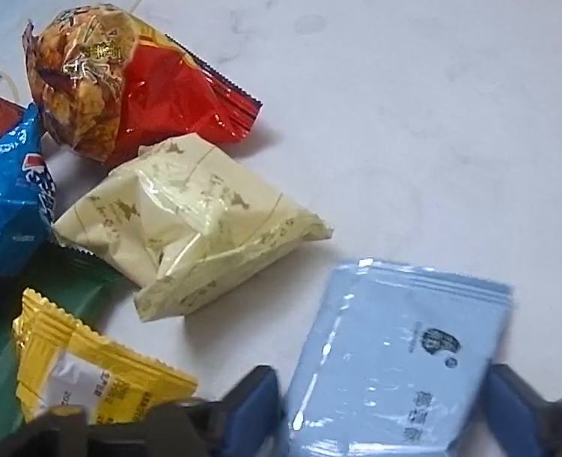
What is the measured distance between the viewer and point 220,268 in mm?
171

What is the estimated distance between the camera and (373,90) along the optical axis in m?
0.251

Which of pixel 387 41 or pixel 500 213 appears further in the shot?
pixel 387 41

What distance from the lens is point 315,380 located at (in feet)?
0.498

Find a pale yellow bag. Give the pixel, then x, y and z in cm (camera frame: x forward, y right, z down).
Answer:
(193, 217), at (17.0, -2.7, -0.3)

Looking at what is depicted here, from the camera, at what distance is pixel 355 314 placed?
0.546 feet

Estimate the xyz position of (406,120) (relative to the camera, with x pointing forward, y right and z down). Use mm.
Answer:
(234, 53, -47)

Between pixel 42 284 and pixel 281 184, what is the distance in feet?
0.336

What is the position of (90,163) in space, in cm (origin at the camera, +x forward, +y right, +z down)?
(25.6, -9.2, -3.1)

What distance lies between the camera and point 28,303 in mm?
150

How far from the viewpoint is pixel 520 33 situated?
10.30 inches

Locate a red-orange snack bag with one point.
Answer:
(120, 83)

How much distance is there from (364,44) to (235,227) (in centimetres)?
15.0

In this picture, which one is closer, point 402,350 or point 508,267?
point 402,350

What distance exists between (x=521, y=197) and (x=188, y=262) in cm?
12.5

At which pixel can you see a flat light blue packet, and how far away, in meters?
[396, 375], 0.147 meters

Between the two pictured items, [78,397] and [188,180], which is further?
[188,180]

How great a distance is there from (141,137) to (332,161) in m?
0.079

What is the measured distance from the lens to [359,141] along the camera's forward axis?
23.1cm

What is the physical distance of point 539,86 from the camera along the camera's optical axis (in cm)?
23.4
